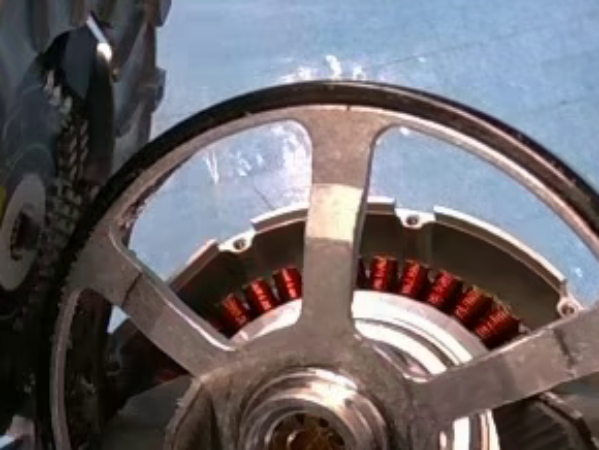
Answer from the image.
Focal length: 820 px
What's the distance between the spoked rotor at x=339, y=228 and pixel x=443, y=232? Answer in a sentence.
Pixel x=443, y=232 lies at a distance from the spoked rotor at x=339, y=228 of about 4.8 cm.
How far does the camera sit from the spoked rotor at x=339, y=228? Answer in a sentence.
Relative to the camera, the spoked rotor at x=339, y=228 sits at a depth of 9.8 cm.
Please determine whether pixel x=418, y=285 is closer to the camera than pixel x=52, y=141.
Nope.
